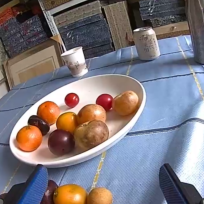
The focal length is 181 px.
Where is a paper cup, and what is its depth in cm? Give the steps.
Pixel: (75, 61)
Endpoints: (66, 66), (85, 59)
Span in the image = sqrt((85 - 66)^2 + (66 - 59)^2) = 20 px
Real span: about 6.2 cm
Distance from the camera = focal length * real span / span in the image = 181 * 6.2 / 20 = 56.1 cm
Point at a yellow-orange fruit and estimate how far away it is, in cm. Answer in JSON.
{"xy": [70, 199], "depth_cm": 17.0}
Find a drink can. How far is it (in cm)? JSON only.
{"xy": [147, 42], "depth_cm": 44.6}
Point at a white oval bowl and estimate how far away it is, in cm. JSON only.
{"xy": [132, 83], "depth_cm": 32.9}
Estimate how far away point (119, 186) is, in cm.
20.1
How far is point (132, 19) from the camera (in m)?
1.258
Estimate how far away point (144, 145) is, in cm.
23.7
